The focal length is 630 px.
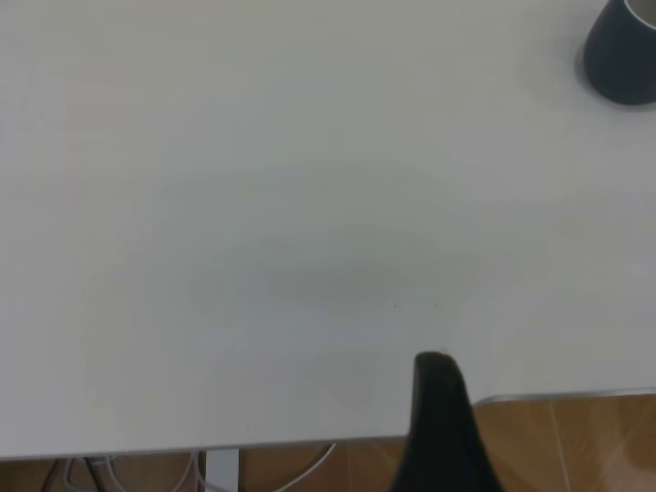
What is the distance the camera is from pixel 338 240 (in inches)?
19.98

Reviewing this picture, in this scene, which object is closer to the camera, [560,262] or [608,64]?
[560,262]

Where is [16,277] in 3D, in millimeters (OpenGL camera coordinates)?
(-248, -19, -495)

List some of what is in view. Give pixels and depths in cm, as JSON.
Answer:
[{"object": "grey cup", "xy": [624, 56], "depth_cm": 51.7}]

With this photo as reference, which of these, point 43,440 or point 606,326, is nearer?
point 43,440

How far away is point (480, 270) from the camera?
49.6 centimetres

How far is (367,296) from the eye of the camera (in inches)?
19.14

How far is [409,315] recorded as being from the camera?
480mm

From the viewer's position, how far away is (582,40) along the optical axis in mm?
596

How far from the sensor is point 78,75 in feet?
1.905

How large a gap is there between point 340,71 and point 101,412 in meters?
0.355

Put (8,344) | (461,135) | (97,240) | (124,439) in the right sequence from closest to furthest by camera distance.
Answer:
1. (124,439)
2. (8,344)
3. (97,240)
4. (461,135)

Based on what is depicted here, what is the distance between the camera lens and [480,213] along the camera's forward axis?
20.36 inches

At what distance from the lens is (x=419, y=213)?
51.7 cm

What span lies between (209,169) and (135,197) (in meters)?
0.065

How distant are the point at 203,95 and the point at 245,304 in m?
0.208

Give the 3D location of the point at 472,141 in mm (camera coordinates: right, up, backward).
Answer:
(119, 97, -548)

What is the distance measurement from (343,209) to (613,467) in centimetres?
104.2
